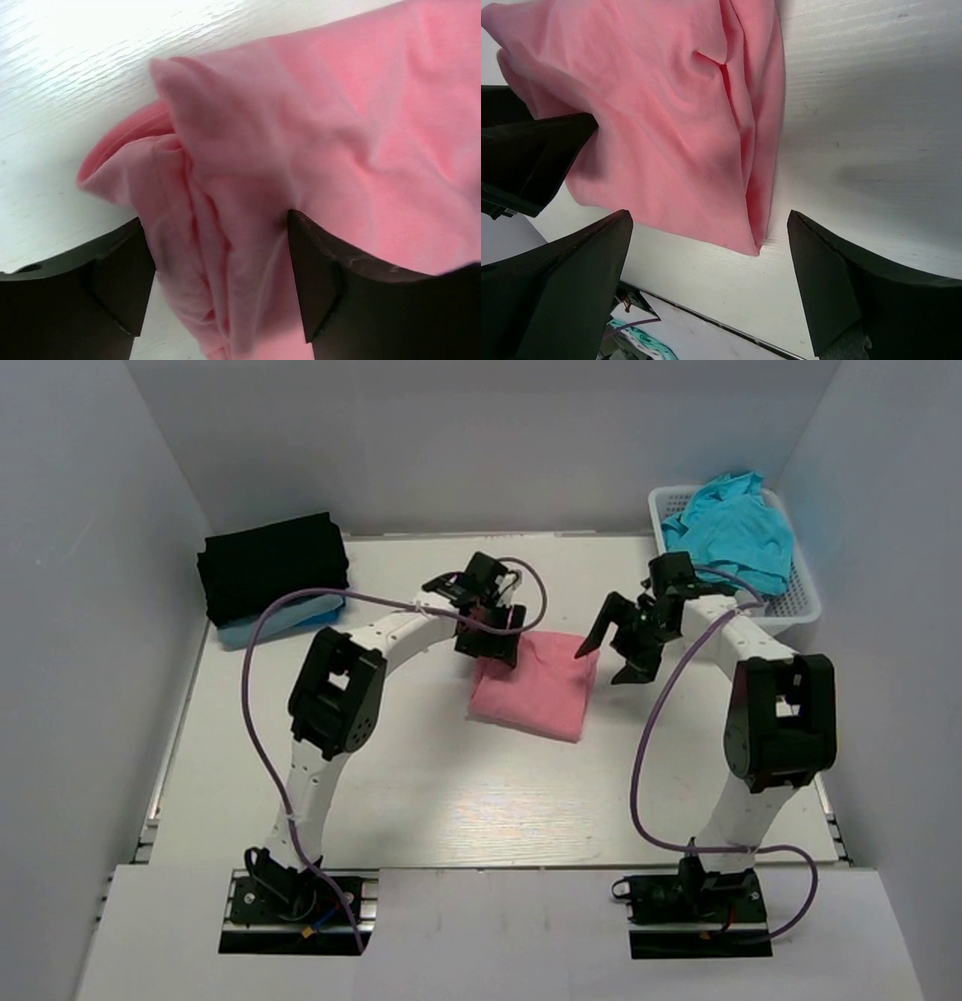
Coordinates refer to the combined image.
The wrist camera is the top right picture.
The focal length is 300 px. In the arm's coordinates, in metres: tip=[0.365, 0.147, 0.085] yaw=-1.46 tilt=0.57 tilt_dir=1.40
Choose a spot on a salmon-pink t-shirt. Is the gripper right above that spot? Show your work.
Salmon-pink t-shirt: at (669, 112)
Where the gripper would land: (767, 151)
Offset right in the picture ≈ -0.057 m
Offset up in the picture ≈ 0.023 m
Picture right, in the arm's axes = (cos(yaw), sin(yaw)) = (cos(-1.46), sin(-1.46)) = (0.111, -0.994)
Picture up, in the arm's axes = (-sin(yaw), cos(yaw)) = (0.994, 0.111)
Move = offset right × picture right + offset up × picture up = -0.057 × (0.111, -0.994) + 0.023 × (0.994, 0.111) = (0.017, 0.059) m
Goal = tip + move = (0.365, 0.147) + (0.017, 0.059) = (0.382, 0.206) m
Length of the move = √(0.017² + 0.059²) = 0.061 m
Lined up (within 0.02 m)? 0.061 ≥ 0.02, so no
